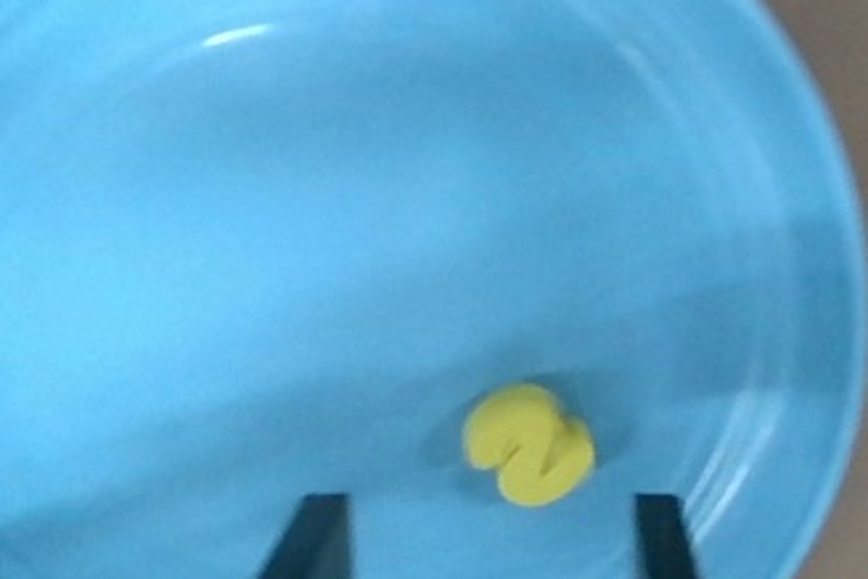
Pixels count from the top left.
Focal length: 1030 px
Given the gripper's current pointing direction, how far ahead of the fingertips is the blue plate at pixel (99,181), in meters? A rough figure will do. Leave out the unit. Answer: 0.02
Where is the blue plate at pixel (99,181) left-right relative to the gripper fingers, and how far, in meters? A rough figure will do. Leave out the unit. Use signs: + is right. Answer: -0.07
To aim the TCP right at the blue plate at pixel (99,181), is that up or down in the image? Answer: up
